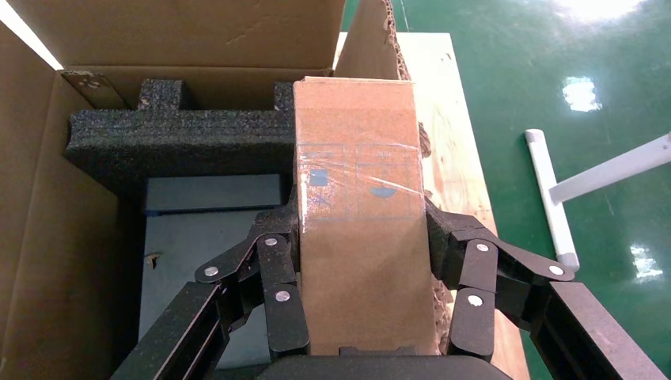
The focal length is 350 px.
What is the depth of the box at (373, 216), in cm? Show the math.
Real span: about 5.1 cm
Edges: (300, 223), (424, 212)
Span in pixels = sqrt((424 - 300)^2 + (223 - 212)^2) = 124 px
Distance from the camera = focal length * real span / span in pixels = 350 * 5.1 / 124 = 14.4 cm
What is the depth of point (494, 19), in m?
1.37
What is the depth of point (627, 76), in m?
1.41
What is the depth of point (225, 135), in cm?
33.9
